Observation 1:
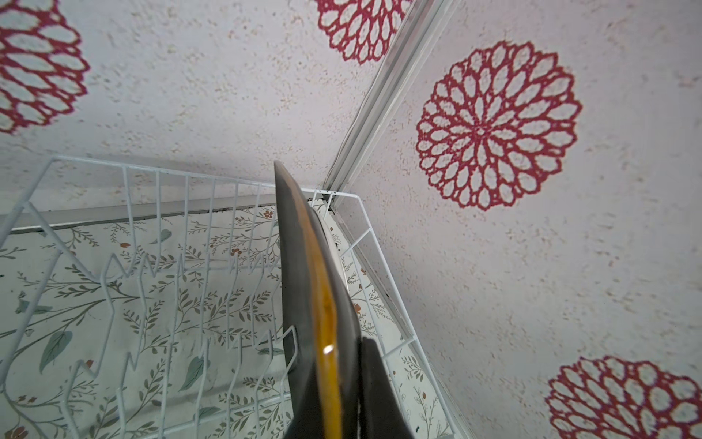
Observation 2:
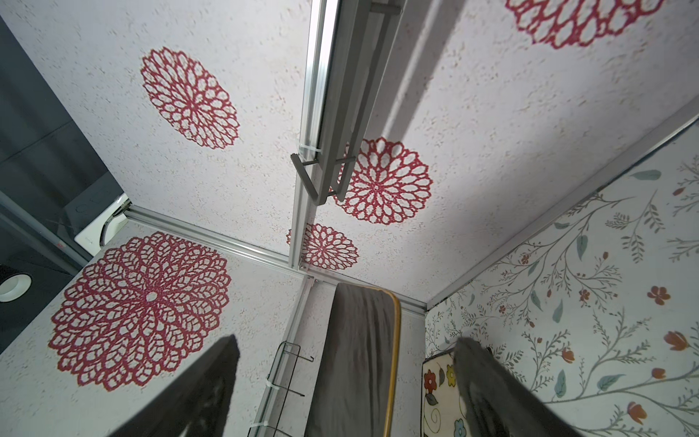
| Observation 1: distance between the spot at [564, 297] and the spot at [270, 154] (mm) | 471 |
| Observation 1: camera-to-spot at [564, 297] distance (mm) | 304 |
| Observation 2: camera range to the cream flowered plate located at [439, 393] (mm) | 484 |
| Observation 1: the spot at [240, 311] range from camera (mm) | 312 |
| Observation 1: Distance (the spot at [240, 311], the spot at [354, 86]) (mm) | 373 |
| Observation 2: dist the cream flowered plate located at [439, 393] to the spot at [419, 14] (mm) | 596 |
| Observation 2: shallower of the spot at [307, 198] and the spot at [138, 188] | spot at [307, 198] |
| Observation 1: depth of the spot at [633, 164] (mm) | 251 |
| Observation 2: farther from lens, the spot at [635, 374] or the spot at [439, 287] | spot at [439, 287] |
